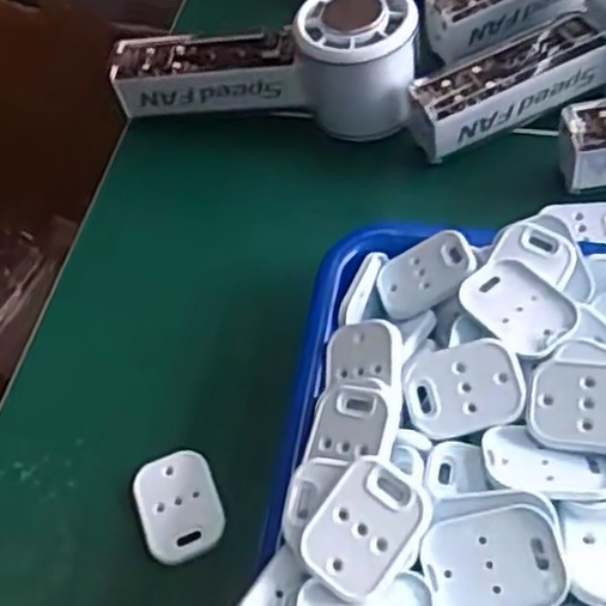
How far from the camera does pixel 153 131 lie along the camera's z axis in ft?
1.42

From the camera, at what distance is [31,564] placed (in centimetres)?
31.6

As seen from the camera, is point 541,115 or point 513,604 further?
point 541,115

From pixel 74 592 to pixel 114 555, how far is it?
18 mm

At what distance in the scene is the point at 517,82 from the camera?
14.84 inches

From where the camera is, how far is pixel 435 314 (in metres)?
0.32

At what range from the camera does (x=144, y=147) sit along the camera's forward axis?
0.43 metres

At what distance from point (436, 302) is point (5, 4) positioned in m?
0.61

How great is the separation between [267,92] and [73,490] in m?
0.21

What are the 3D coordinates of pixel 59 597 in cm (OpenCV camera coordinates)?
(-8.9, 10.7, 31.0)

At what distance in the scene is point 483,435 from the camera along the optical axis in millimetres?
279

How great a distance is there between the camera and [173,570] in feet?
1.01

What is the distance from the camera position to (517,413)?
0.911ft

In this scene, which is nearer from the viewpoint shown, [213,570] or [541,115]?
[213,570]

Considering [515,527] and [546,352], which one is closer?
[515,527]

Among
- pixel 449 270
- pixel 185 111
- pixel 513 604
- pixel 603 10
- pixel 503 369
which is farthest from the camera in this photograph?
pixel 185 111

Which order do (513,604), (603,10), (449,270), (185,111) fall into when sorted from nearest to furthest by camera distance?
(513,604), (449,270), (603,10), (185,111)

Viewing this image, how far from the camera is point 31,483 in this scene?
12.93 inches

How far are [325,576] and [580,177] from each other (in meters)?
0.22

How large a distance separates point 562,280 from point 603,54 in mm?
143

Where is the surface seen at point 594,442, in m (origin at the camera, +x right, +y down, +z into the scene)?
(0.092, 0.044, 0.267)

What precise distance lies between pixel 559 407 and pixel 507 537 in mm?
47

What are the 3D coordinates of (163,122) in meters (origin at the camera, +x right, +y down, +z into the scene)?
(-0.073, -0.095, 0.430)
